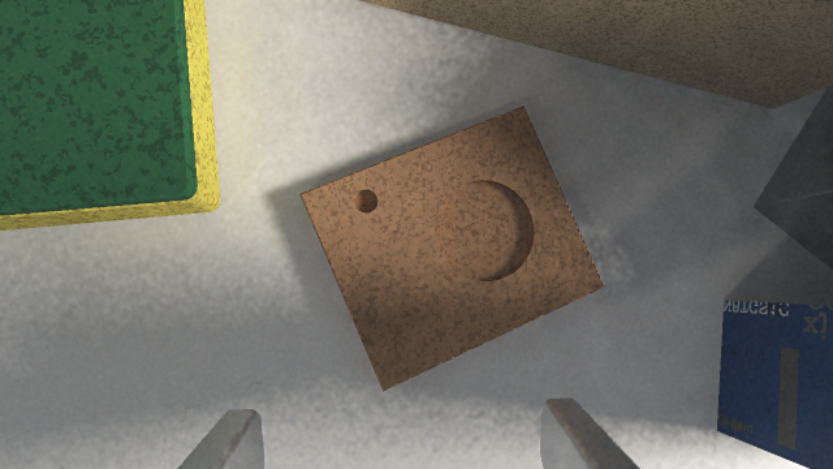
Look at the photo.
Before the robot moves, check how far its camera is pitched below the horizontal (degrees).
81°
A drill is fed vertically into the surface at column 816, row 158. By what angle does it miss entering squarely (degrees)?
90°
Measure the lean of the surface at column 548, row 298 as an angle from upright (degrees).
90°
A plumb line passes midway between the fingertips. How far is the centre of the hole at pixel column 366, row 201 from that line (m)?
0.058 m
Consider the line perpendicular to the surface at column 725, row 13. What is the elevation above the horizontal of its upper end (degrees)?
0°
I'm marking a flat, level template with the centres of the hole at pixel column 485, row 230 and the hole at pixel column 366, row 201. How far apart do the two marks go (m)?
0.037 m
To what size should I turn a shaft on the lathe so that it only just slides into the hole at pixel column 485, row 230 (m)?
0.031 m
